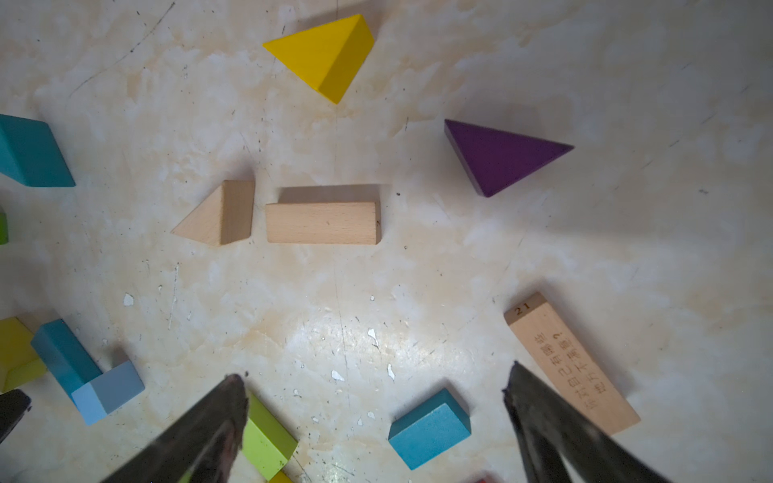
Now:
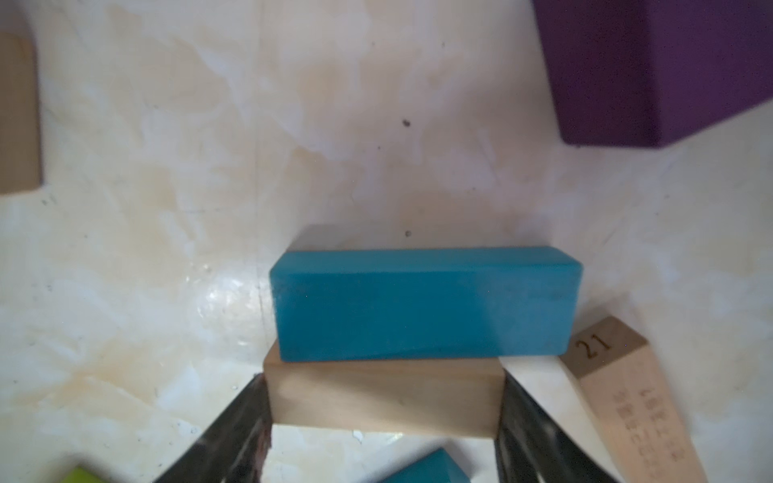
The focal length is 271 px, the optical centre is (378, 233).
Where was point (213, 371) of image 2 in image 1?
[313, 328]
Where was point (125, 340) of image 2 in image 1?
[274, 310]
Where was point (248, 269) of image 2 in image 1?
[330, 270]
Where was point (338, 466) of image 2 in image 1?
[380, 397]
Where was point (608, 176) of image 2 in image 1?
[510, 208]
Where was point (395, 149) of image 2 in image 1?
[394, 206]
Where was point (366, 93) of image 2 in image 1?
[379, 183]
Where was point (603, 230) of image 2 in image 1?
[515, 238]
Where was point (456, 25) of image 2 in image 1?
[415, 151]
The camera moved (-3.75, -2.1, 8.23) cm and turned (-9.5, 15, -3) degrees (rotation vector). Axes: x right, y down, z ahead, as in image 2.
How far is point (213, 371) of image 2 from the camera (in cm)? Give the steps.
Same point in image 1: (313, 328)
Lens distortion: small, but non-square pixels can throw off triangulation
Depth ~ 10.4 cm
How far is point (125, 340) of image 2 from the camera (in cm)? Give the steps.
Same point in image 1: (274, 310)
Lens distortion: small
Without the rotation = (274, 310) rotated by (9.5, -15, 3) degrees = (183, 263)
Shift in y = 263 - 340 = -77 px
Pixels from centre = 263 - 233 = 30 px
Depth = (focal length * move down - pixels from centre * move ahead) / shift = (271 * (-2.1) - 30 * 8.23) / (-77) = (-569.1 - 246.9) / (-77) = -816 / (-77) = 10.6 cm
